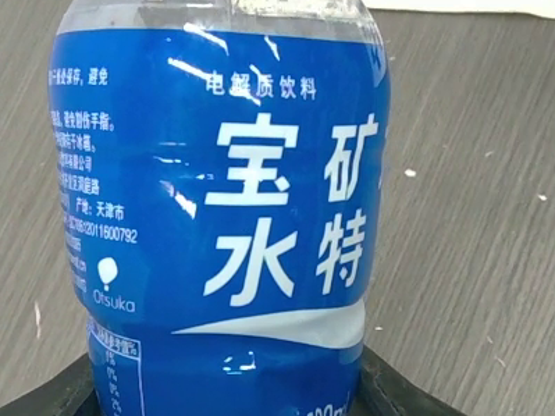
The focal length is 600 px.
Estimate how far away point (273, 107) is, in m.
0.08
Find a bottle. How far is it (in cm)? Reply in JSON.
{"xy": [219, 73], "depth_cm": 7.7}
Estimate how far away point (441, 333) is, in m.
0.27
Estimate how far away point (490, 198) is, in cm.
28.2
